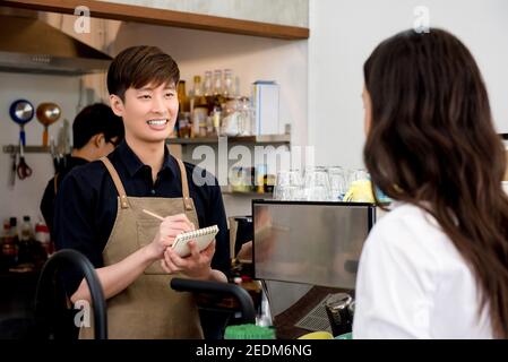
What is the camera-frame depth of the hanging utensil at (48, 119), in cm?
563.3
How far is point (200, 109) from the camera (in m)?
4.867
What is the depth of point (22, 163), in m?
5.539
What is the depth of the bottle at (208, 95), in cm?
487.1
